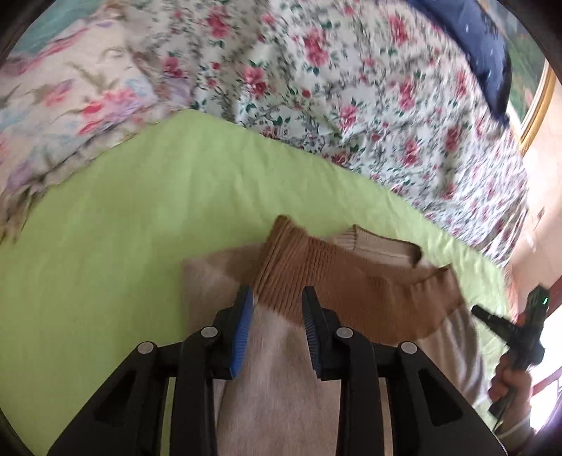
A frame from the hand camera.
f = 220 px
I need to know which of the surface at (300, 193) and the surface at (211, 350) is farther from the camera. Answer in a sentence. Seen from the camera, of the surface at (300, 193) and the surface at (211, 350) the further one is the surface at (300, 193).
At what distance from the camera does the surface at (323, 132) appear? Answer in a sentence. From the viewpoint of this photo, the surface at (323, 132) is 333 mm away.
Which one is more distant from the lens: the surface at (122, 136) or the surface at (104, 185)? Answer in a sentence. Of the surface at (122, 136) and the surface at (104, 185), the one sitting further away is the surface at (122, 136).
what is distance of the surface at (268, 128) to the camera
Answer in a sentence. The scene depth at the surface at (268, 128) is 335 mm.
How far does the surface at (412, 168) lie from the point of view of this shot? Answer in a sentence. From the lens, the surface at (412, 168) is about 363 mm away.
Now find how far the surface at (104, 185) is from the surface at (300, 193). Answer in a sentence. From the surface at (300, 193) to the surface at (104, 185) it is 242 mm.
